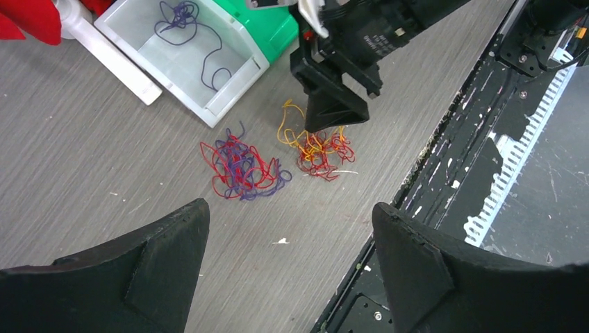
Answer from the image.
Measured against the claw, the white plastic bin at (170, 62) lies left.
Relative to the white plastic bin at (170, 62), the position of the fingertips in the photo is lower.
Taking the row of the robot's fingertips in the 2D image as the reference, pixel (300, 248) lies below it.
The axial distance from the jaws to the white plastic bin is 31.9 centimetres.
